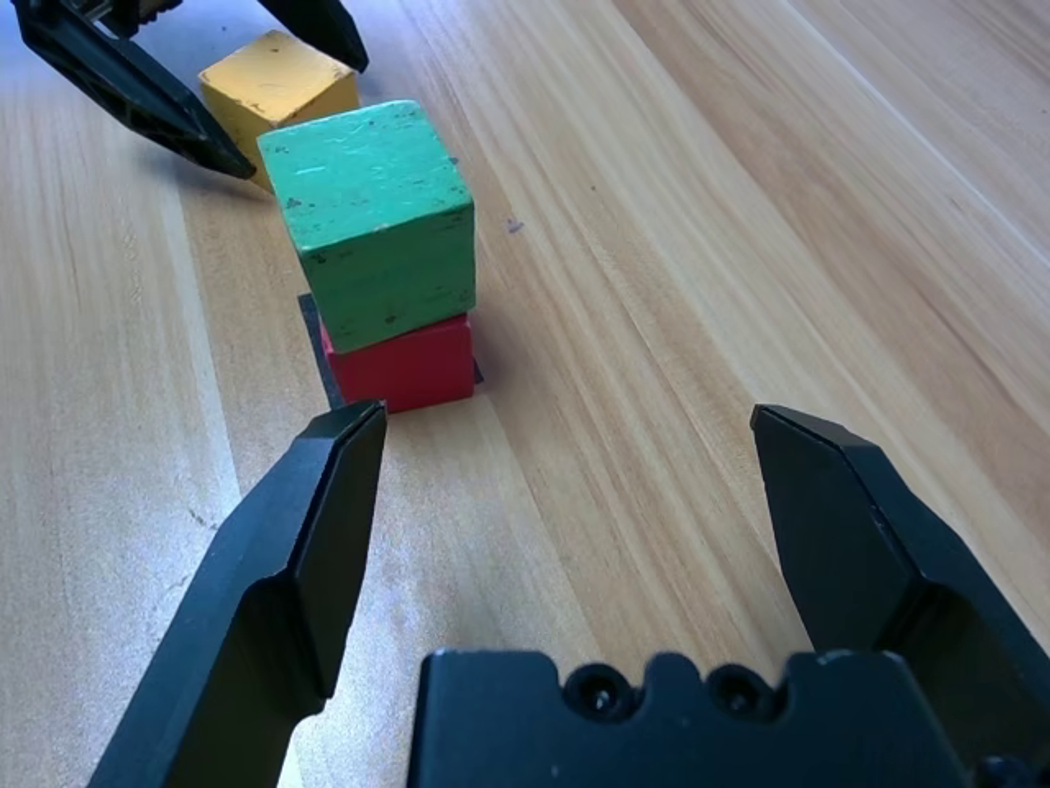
Q1. Suppose the yellow block at (x=274, y=82) gets flicked horizontally so it leaves the picture as soon as possible. Does it go left or right?
A1. left

Q2. To centre the yellow block at (x=274, y=82) in a zoomed-in view, which direction should the image itself be dragged, left or right?
A2. right

